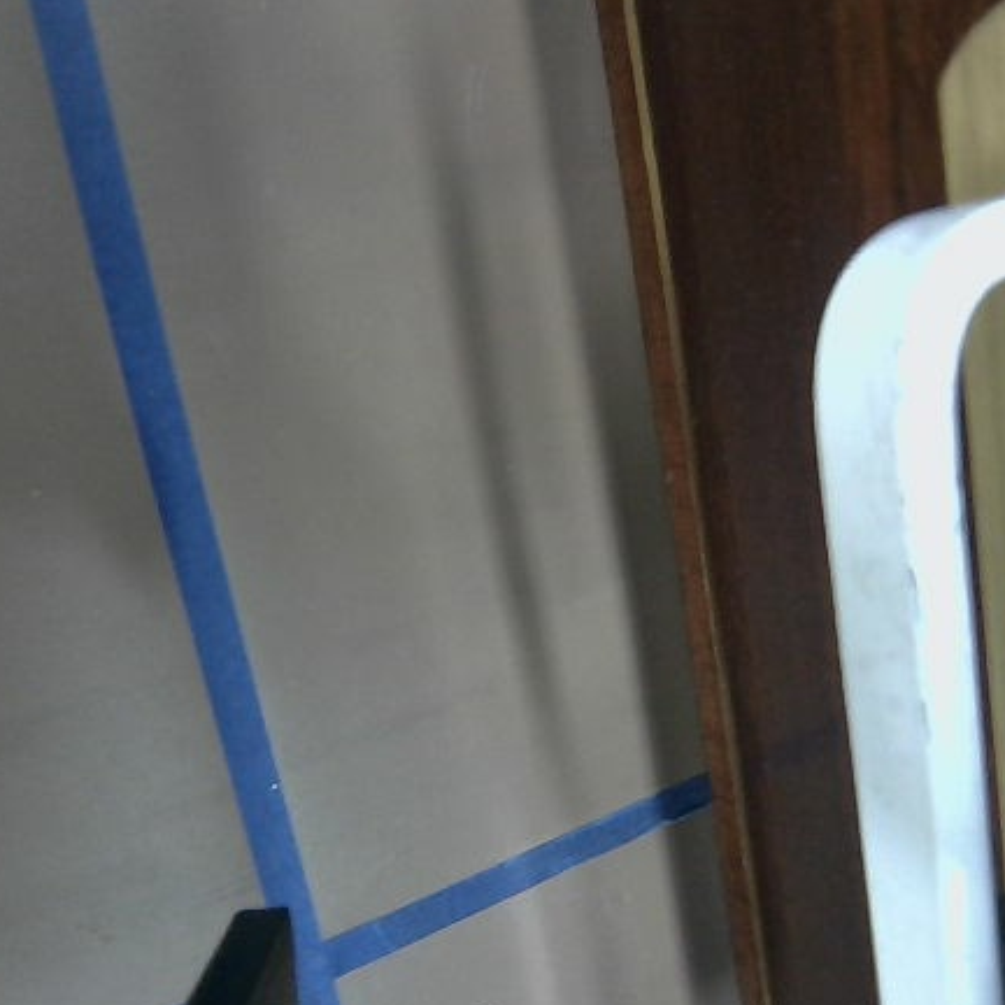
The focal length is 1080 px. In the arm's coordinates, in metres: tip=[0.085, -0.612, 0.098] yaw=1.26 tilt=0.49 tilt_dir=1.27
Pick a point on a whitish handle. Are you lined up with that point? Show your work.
Whitish handle: at (910, 675)
Going straight down, the gripper lands at: (379, 745)
Offset right in the picture ≈ 0.018 m
Offset up in the picture ≈ 0.043 m
Picture right, in the arm's axes = (cos(yaw), sin(yaw)) = (cos(1.26), sin(1.26)) = (0.306, 0.952)
Picture up, in the arm's axes = (-sin(yaw), cos(yaw)) = (-0.952, 0.306)
Move = offset right * picture right + offset up * picture up = 0.018 * (0.306, 0.952) + 0.043 * (-0.952, 0.306) = (-0.035, 0.030) m
Goal = tip + move = (0.085, -0.612) + (-0.035, 0.030) = (0.050, -0.582) m
Length of the move = sqrt((-0.035)^2 + 0.030^2) = 0.046 m
Lined up (within 0.02 m)? 0.046 >= 0.02, so no
